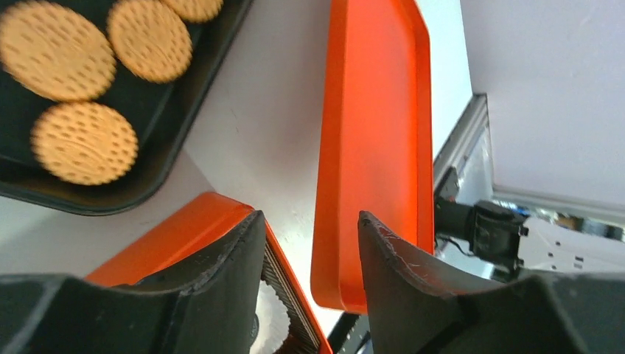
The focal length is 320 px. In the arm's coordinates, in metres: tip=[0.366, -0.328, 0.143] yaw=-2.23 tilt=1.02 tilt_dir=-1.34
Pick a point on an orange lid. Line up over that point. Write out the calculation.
Orange lid: pixel (376, 130)
Where the gripper would land: (190, 182)
Error right in the image ≈ 0.132 m
Error up in the image ≈ 0.037 m
Image right, in the arm's axes = (cos(yaw), sin(yaw)) = (cos(-2.23), sin(-2.23)) = (-0.612, -0.790)
Image up, in the arm's axes = (-sin(yaw), cos(yaw)) = (0.790, -0.612)
Move = error right × image right + error up × image up = 0.132 × (-0.612, -0.790) + 0.037 × (0.790, -0.612) = (-0.052, -0.127) m
Goal = tip + move = (0.366, -0.328) + (-0.052, -0.127) = (0.314, -0.455) m
Length of the move = √((-0.052)² + (-0.127)²) = 0.137 m
Lined up to begin with (within 0.02 m)? 0.137 ≥ 0.02, so no
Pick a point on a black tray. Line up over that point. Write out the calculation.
Black tray: pixel (159, 107)
Where the gripper would land: (190, 182)
Error right in the image ≈ -0.020 m
Error up in the image ≈ 0.055 m
Image right, in the arm's axes = (cos(yaw), sin(yaw)) = (cos(-2.23), sin(-2.23)) = (-0.612, -0.790)
Image up, in the arm's axes = (-sin(yaw), cos(yaw)) = (0.790, -0.612)
Move = error right × image right + error up × image up = -0.020 × (-0.612, -0.790) + 0.055 × (0.790, -0.612) = (0.056, -0.018) m
Goal = tip + move = (0.366, -0.328) + (0.056, -0.018) = (0.422, -0.346) m
Length of the move = √(0.056² + (-0.018)²) = 0.059 m
Lined up to begin with (within 0.02 m)? 0.059 ≥ 0.02, so no
